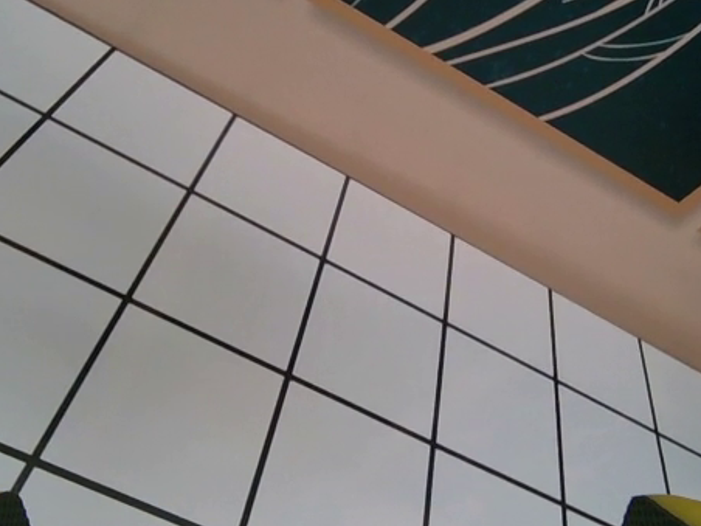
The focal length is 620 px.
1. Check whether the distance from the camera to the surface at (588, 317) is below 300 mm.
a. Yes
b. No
b
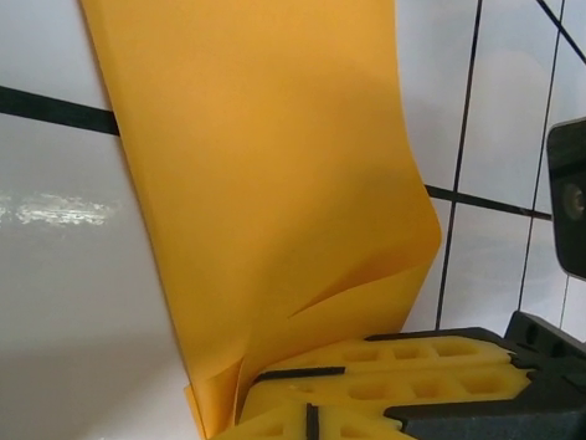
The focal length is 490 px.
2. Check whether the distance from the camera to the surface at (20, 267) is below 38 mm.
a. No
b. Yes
a
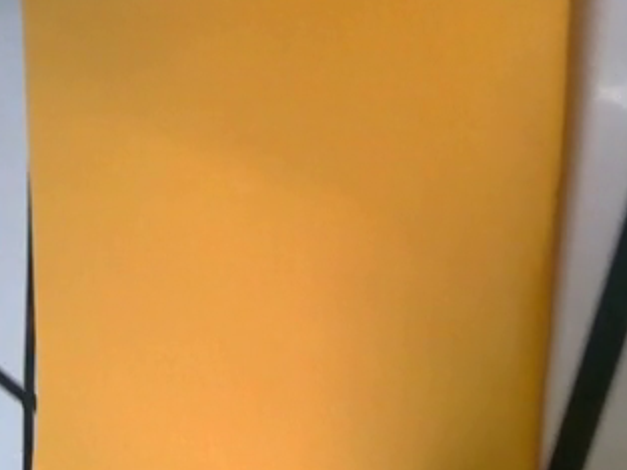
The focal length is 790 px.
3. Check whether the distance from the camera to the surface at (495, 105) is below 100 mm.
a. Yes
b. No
a
